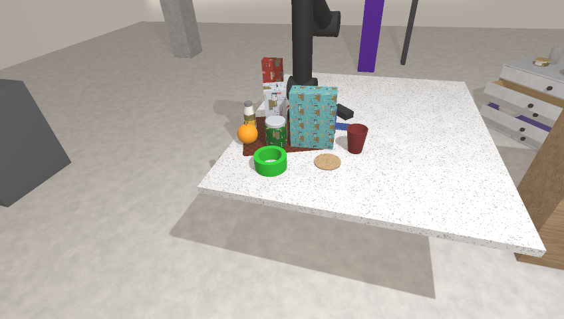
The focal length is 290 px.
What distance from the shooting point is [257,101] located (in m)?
2.766

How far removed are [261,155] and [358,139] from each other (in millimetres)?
323

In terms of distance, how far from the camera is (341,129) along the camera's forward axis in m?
1.136

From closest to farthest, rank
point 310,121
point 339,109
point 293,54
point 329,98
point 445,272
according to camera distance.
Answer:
point 329,98 → point 310,121 → point 293,54 → point 339,109 → point 445,272

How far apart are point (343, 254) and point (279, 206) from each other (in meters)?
0.688

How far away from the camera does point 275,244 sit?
1450mm

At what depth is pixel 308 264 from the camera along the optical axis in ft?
4.427

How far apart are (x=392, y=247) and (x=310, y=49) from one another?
99.0cm

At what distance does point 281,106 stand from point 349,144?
0.272 m

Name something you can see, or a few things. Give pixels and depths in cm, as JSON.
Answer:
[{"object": "bottle", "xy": [249, 113], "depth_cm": 112.4}, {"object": "block", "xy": [344, 112], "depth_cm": 118.2}, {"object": "jar", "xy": [276, 131], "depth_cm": 99.4}, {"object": "cup", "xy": [356, 139], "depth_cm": 95.8}]

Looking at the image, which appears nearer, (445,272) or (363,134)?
(363,134)

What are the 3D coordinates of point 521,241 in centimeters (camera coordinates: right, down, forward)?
(56.8, 19.5, 69.3)

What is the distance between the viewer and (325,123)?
97.3cm

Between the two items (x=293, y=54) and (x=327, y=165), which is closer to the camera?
(x=327, y=165)

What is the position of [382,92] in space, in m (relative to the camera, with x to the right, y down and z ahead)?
(0.477, -0.316, 1.385)

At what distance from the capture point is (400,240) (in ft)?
4.706

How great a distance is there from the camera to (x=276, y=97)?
100.8 centimetres

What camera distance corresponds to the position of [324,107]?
3.081 feet
